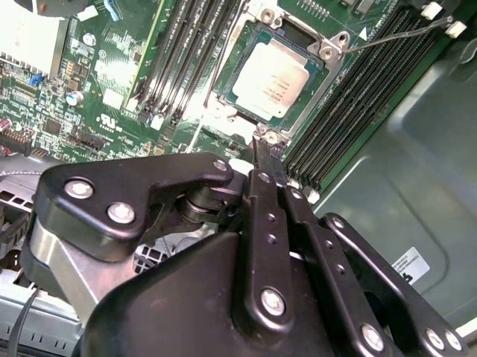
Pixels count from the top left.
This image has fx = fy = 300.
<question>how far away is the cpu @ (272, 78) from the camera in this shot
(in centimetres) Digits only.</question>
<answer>20.0</answer>
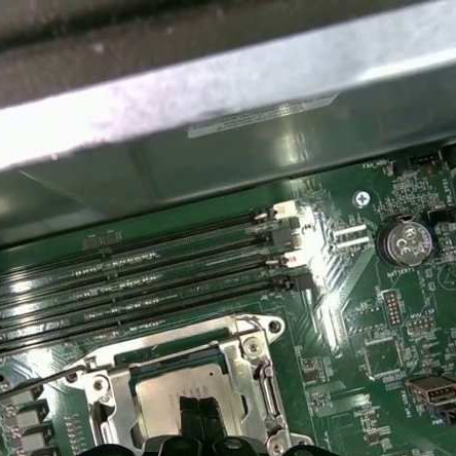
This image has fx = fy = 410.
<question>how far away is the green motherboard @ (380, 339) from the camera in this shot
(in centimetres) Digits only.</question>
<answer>18.4</answer>
